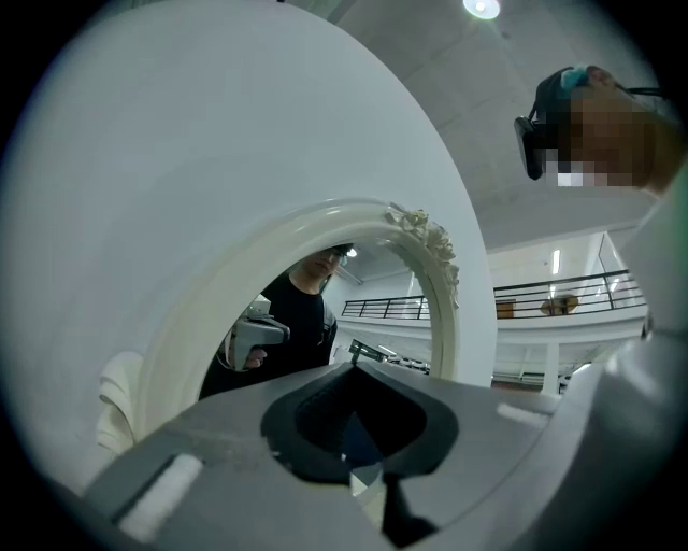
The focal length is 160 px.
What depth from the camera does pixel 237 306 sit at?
0.373 feet

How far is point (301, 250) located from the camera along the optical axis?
0.496 ft

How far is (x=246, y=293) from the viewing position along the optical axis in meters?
0.12

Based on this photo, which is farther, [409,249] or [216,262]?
[409,249]

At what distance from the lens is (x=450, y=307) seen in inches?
13.75

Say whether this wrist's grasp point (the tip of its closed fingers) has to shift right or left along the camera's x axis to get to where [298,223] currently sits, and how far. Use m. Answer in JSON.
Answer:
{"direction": "left", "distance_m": 0.056}

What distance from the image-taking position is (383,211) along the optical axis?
0.758 ft

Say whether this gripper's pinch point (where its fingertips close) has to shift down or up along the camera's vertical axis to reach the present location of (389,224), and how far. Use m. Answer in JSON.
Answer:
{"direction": "up", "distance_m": 0.137}

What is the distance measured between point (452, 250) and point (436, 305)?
0.14 meters

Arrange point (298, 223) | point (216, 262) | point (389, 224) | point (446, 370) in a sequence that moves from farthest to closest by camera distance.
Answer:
point (446, 370) > point (389, 224) > point (298, 223) > point (216, 262)

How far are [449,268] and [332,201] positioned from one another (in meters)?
0.30

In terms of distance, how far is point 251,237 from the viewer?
0.13m

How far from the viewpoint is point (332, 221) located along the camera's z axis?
175 mm

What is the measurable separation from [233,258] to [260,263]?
0.88 inches

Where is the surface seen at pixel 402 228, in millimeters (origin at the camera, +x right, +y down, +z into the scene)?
(92, -83, 257)

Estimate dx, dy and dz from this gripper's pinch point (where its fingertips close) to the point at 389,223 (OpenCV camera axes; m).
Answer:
(0.057, -0.139, 0.129)

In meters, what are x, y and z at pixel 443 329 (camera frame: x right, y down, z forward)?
(0.240, 0.129, 0.362)

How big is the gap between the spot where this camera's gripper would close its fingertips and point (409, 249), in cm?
25.4

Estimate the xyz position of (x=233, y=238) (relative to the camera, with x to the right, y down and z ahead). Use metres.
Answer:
(-0.098, -0.034, 0.121)

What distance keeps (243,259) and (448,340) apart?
44.2 cm

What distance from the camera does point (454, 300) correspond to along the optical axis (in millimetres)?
348

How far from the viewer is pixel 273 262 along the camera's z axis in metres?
0.13

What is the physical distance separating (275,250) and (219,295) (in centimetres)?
5.9

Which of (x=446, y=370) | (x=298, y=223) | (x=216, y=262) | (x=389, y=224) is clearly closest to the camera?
(x=216, y=262)
